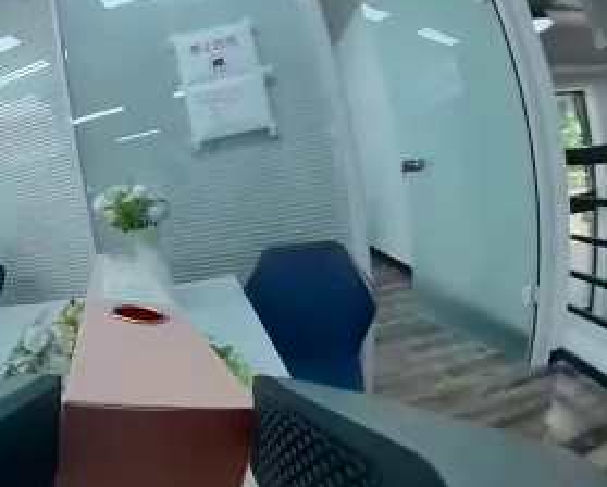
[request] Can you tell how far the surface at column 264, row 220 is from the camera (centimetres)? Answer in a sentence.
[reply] In this image, the depth of the surface at column 264, row 220 is roughly 134.1 centimetres.
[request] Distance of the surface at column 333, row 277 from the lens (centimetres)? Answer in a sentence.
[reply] The surface at column 333, row 277 has a depth from the camera of 111.5 centimetres.
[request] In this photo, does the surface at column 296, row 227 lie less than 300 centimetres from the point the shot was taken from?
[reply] yep
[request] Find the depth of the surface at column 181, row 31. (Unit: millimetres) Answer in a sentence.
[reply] The surface at column 181, row 31 has a depth from the camera of 1149 millimetres.
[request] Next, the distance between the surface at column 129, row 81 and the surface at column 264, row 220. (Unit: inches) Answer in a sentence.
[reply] The straight-line distance between the surface at column 129, row 81 and the surface at column 264, row 220 is 32.4 inches.
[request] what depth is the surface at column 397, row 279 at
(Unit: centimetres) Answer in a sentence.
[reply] The estimated depth of the surface at column 397, row 279 from the camera is 313.6 centimetres.
